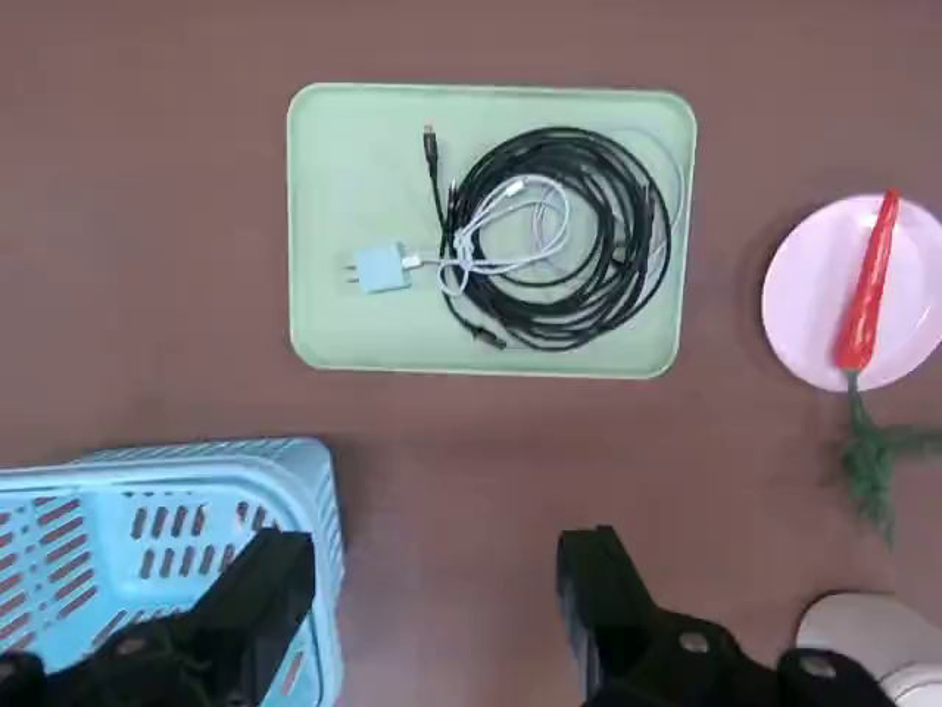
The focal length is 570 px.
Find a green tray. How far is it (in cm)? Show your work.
Pixel: (340, 164)
Opposite edges: (287, 224), (687, 236)
Size in pixels = sqrt((687 - 287)^2 + (236 - 224)^2) = 400 px
Actual size: about 38.3 cm
Depth = focal length * actual size / size in pixels = 570 * 38.3 / 400 = 54.6 cm
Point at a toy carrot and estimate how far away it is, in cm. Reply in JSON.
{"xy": [869, 282], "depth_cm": 52.8}
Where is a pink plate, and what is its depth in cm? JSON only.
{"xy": [802, 315], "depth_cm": 55.0}
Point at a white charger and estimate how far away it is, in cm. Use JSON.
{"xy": [380, 268], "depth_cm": 55.0}
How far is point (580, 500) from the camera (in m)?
0.589
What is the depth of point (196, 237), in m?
0.550
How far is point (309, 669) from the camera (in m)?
0.432
